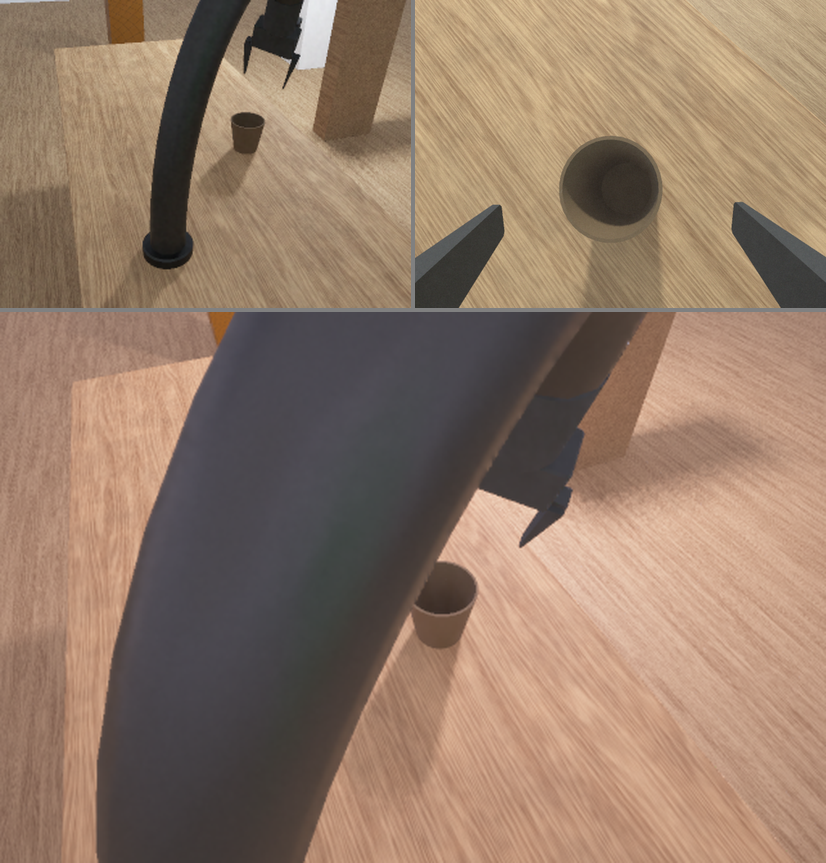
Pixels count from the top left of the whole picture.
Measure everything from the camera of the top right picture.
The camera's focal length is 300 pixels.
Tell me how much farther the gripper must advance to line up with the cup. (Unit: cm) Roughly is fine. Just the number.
18

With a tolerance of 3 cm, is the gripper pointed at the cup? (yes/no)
No

